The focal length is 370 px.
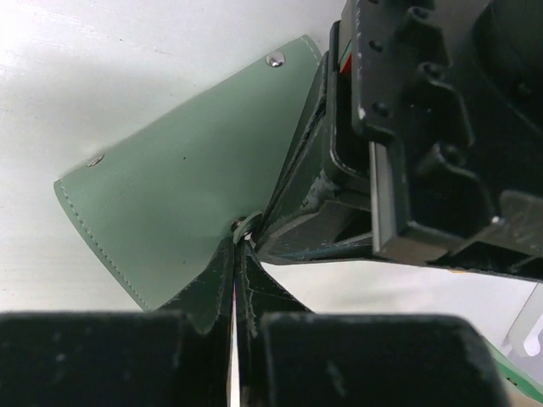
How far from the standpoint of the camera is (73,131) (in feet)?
0.38

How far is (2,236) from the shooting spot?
0.12 meters

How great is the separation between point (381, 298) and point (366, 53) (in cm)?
23.3

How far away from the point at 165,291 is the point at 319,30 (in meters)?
0.12

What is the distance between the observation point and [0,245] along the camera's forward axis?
119mm

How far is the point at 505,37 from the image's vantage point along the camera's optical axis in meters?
0.07

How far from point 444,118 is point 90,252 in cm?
12.9

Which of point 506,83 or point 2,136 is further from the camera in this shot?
point 2,136

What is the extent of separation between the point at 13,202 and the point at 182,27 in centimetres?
8.1

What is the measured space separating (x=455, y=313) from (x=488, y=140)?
35.8 cm

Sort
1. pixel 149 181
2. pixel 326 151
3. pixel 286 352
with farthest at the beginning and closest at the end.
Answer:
1. pixel 149 181
2. pixel 326 151
3. pixel 286 352

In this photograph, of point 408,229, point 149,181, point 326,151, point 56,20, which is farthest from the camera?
point 149,181

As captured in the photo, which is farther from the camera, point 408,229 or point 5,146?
point 5,146

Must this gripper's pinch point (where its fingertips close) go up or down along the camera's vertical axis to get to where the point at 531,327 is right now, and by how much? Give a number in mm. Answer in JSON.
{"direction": "down", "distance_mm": 138}

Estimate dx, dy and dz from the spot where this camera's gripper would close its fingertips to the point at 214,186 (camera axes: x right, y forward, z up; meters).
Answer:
(-0.008, 0.000, 0.024)

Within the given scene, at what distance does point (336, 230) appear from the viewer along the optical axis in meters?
0.12

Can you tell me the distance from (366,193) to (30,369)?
0.214 feet

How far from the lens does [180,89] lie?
12.8 centimetres

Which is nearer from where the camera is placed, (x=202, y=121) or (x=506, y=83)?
(x=506, y=83)

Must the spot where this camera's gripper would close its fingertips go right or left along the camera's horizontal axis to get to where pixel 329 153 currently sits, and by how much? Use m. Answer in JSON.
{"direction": "right", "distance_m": 0.027}

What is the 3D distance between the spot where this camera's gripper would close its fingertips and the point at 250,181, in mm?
28

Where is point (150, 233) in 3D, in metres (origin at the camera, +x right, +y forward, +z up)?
(-0.048, 0.142, -0.012)

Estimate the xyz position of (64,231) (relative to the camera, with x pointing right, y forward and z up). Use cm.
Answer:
(-7.7, 12.9, -1.0)

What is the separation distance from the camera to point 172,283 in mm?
156

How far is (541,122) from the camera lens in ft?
0.22

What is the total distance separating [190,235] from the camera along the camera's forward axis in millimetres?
152

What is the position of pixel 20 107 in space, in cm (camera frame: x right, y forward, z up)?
(-7.6, 10.4, 2.9)
